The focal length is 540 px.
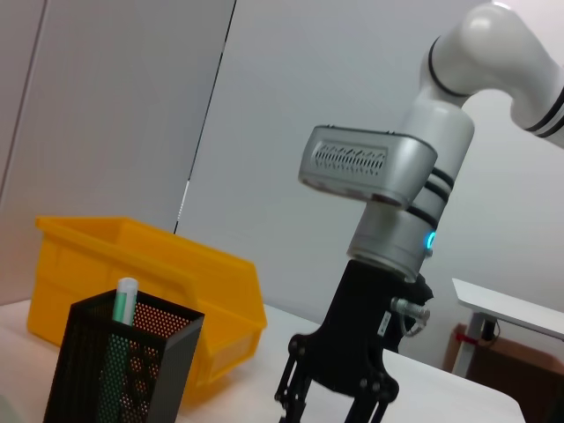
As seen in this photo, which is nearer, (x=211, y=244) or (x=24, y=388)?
(x=24, y=388)

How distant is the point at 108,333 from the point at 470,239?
8.002ft

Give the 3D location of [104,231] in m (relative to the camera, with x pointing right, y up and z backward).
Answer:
(-0.196, -0.020, -0.616)

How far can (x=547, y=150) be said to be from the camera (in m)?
2.478

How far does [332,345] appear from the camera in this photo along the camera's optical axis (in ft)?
1.427

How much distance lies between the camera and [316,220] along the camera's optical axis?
891 mm

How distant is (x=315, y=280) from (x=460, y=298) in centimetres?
125.8

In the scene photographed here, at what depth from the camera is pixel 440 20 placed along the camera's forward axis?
83.1 centimetres

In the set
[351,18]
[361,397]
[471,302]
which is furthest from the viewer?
[471,302]

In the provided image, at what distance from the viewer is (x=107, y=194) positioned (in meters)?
0.731

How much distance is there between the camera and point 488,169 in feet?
8.352

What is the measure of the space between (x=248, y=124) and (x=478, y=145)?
1.929m

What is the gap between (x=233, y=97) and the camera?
3.049ft

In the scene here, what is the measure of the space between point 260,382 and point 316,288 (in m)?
0.326

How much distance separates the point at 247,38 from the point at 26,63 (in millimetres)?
456

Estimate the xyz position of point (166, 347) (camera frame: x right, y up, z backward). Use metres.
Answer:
(-0.070, -0.086, -0.345)

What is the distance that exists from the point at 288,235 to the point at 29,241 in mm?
419

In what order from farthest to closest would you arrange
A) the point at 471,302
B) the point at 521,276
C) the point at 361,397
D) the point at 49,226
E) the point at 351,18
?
the point at 521,276 → the point at 471,302 → the point at 351,18 → the point at 49,226 → the point at 361,397

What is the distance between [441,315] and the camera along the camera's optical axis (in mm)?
2603

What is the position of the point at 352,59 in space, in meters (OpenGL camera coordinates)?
(0.122, 0.249, -0.868)

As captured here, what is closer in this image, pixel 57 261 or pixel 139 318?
pixel 139 318

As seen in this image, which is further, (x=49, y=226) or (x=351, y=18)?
(x=351, y=18)

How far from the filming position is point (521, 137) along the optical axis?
2.510 meters
